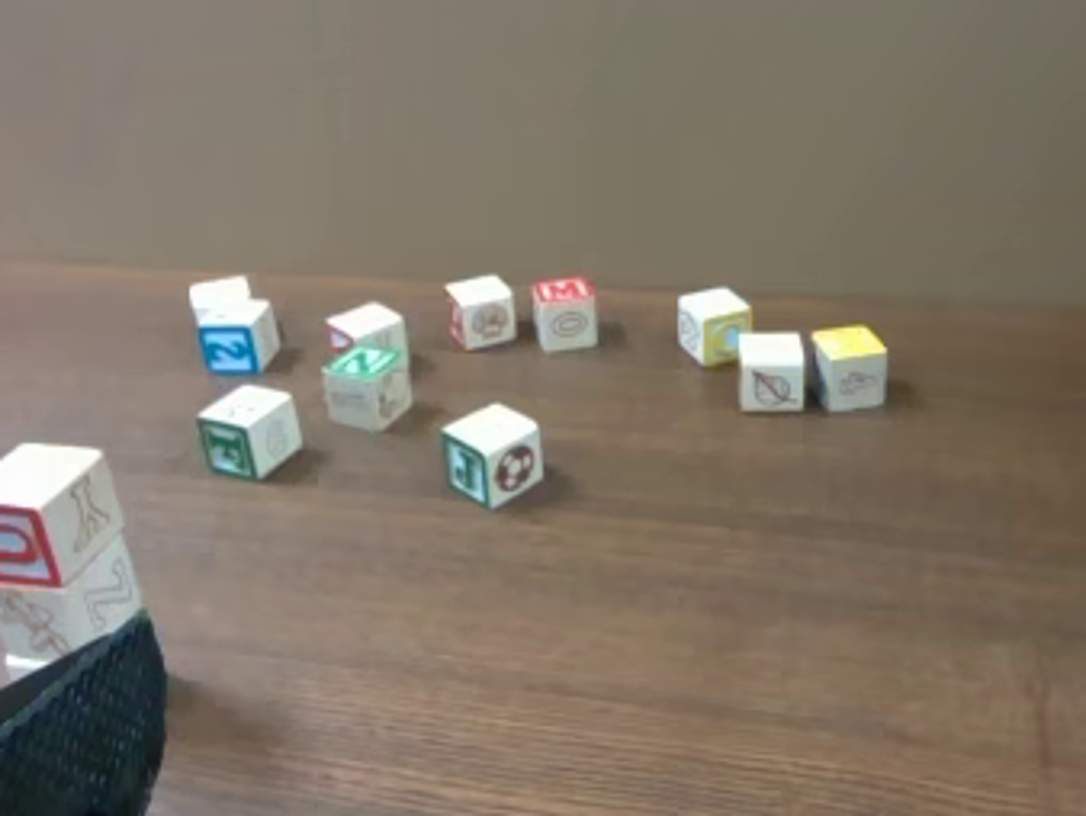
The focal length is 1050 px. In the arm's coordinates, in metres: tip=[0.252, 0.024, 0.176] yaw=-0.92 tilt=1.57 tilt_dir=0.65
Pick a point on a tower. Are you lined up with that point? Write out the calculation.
Tower: at (46, 557)
Spot straight below the gripper: below the picture
Error right in the picture ≈ -0.185 m
Error up in the picture ≈ 0.172 m
Picture right, in the arm's axes = (cos(yaw), sin(yaw)) = (cos(-0.92), sin(-0.92)) = (0.606, -0.796)
Picture up, in the arm's axes = (-sin(yaw), cos(yaw)) = (0.796, 0.606)
Move = error right × picture right + error up × picture up = -0.185 × (0.606, -0.796) + 0.172 × (0.796, 0.606) = (0.025, 0.251) m
New position = tip + move = (0.252, 0.024) + (0.025, 0.251) = (0.277, 0.275) m
Distance to move = √(0.025² + 0.251²) = 0.252 m
Lined up (within 0.02 m)? 0.252 ≥ 0.02, so no
